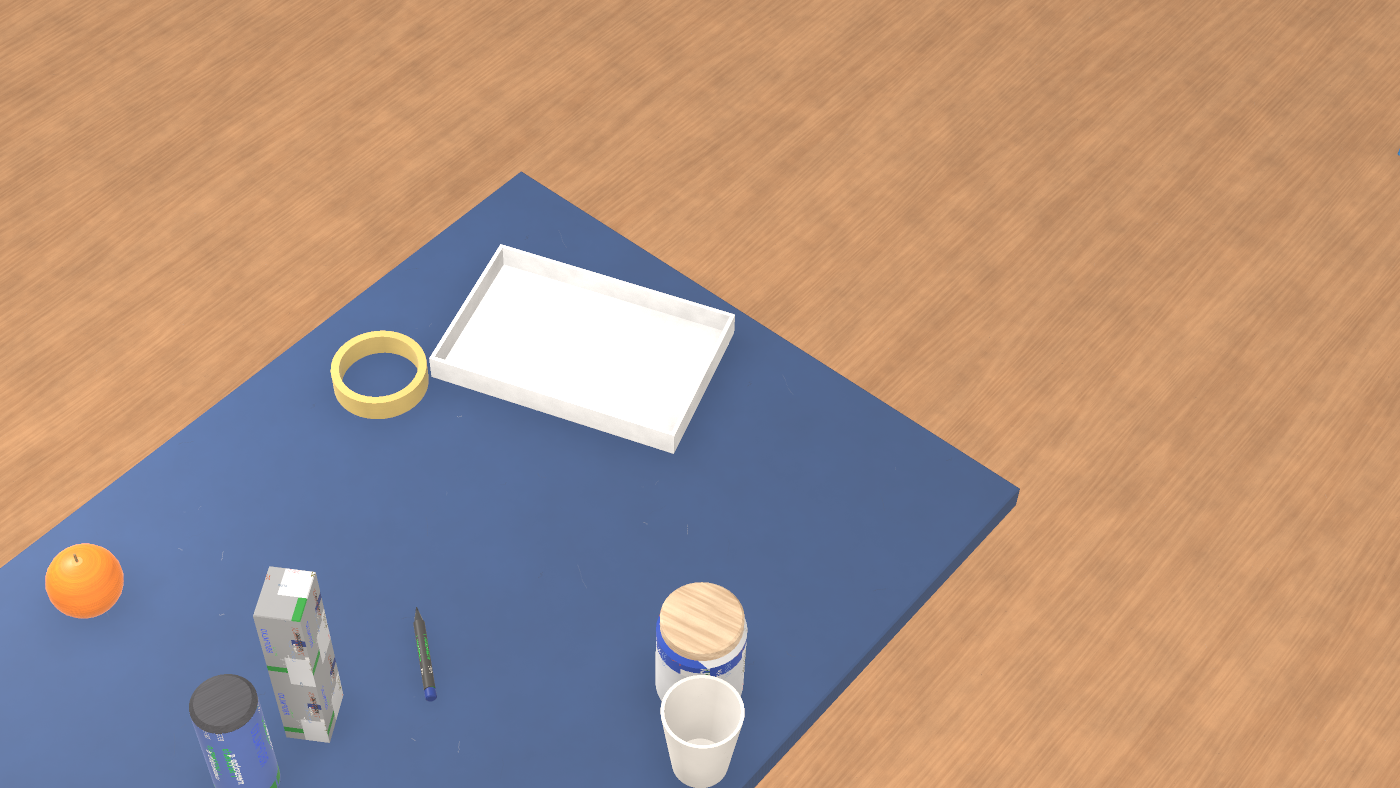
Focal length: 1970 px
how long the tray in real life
about 0.26 metres
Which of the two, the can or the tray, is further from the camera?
the tray
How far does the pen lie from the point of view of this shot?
about 1.70 metres
